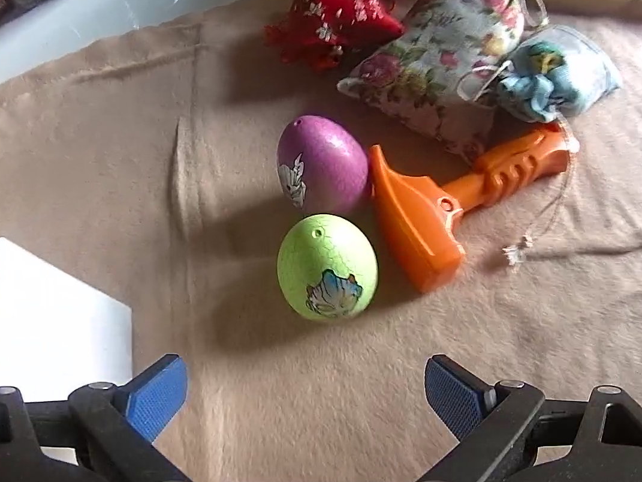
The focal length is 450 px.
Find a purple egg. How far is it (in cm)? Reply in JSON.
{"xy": [322, 163], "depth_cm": 21.4}
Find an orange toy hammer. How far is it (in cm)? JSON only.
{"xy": [444, 202], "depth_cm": 22.5}
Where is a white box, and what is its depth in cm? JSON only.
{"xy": [36, 298], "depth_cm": 16.9}
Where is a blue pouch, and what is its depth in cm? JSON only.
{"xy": [554, 74], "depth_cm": 21.4}
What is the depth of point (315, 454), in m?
0.219
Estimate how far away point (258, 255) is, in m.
0.261
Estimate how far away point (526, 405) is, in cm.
8.3
